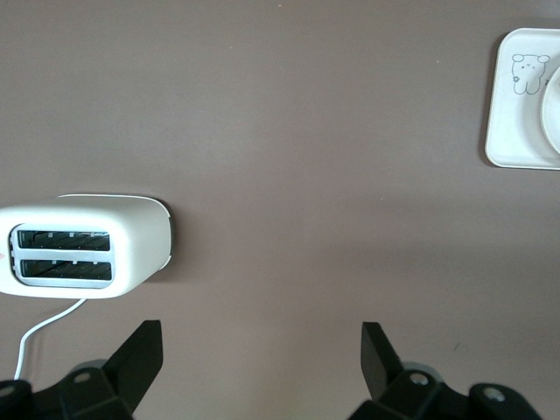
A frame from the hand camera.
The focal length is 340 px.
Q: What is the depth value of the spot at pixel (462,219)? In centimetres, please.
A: 59.7 cm.
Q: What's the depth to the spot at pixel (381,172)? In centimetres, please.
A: 58.8 cm.
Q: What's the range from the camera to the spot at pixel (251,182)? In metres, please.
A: 0.596 m.
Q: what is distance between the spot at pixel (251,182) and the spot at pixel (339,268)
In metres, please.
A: 0.222 m.
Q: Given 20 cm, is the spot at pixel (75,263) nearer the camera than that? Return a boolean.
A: False
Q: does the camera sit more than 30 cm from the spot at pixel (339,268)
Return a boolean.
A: True
